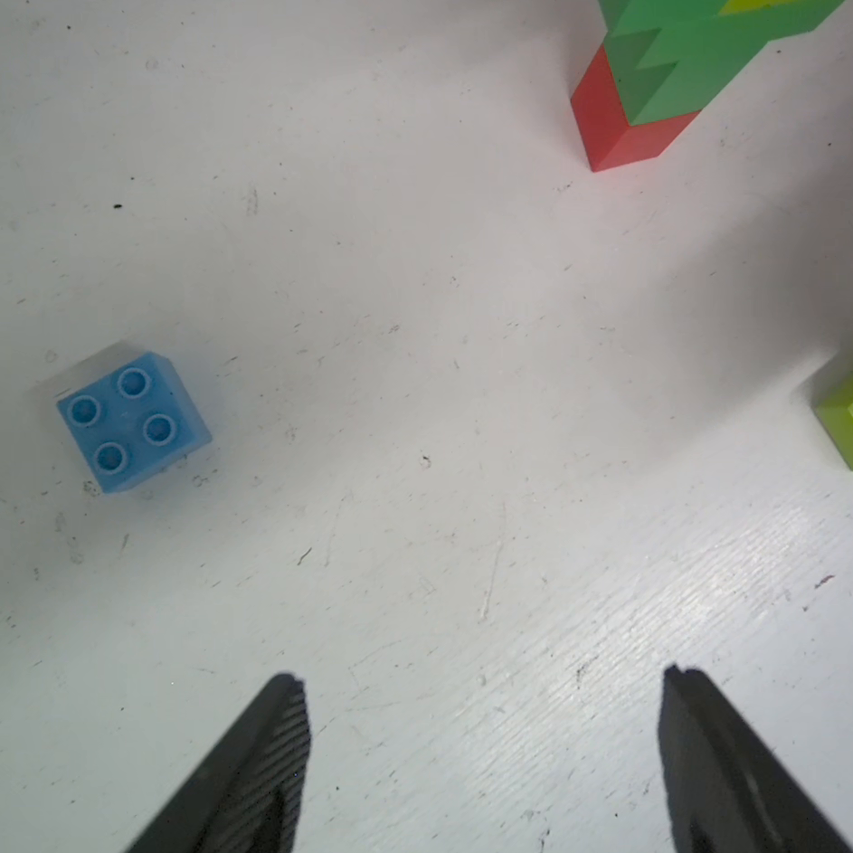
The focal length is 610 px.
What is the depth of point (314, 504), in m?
0.22
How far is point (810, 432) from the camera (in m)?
0.26
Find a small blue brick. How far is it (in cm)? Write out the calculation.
Position in the image: (132, 418)
Edge pixels: (108, 375), (160, 470)
Span in pixels = sqrt((160 - 108)**2 + (470 - 375)**2) = 108 px
Physical span ~ 3.3 cm
Distance = focal length * physical span / span in pixels = 610 * 3.3 / 108 = 18.6 cm
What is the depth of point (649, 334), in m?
0.25
